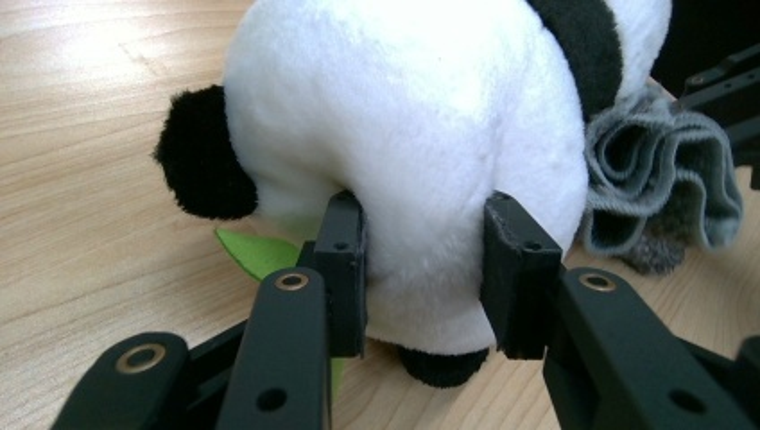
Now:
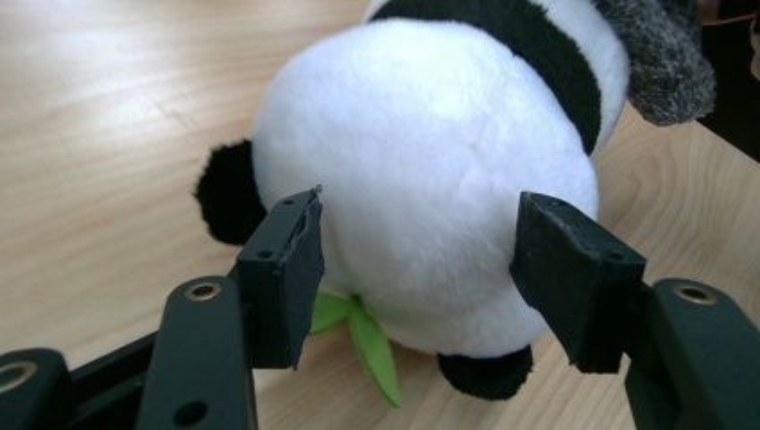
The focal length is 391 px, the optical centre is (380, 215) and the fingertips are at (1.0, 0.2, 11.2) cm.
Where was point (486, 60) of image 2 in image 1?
[513, 34]
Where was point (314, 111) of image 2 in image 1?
[306, 77]
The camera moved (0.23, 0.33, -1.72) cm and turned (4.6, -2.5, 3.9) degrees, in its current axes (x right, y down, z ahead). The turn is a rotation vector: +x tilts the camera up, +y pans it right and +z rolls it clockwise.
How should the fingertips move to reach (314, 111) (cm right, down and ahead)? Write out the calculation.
Same point in image 1: (306, 77)
Lens distortion: small
With the camera's turn undone = (306, 77) rotated by (-4.6, 2.5, -3.9) degrees = (317, 117)
Parallax in y = 117 - 111 = 6 px, too small to triangulate
Depth ≈ 13.3 cm
Right of the camera = (x - centre x) × depth / focal length = (314 - 380) × 13.3 / 391 = -2.2 cm
Down from the camera = (y - centre y) × depth / focal length = (111 - 215) × 13.3 / 391 = -3.5 cm
Offset = (right, down, depth) - fingertips = (-2.2, -3.5, 13.3) - (1.0, 0.2, 11.2) = (-3.2, -3.7, 2.1) cm
Between the fingers? no
